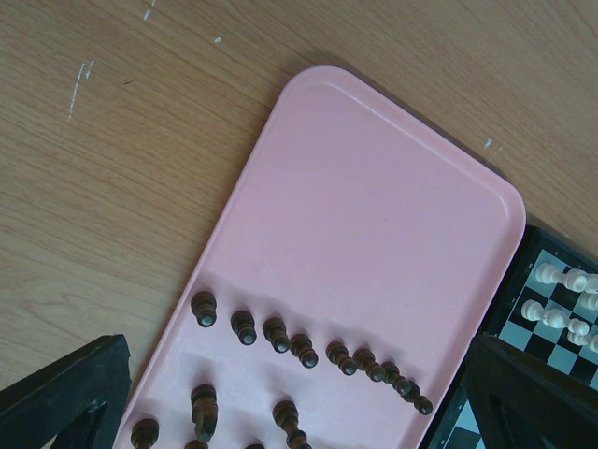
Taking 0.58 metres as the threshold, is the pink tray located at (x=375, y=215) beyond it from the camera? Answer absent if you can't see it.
Nope

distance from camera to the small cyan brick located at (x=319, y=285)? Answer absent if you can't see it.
absent

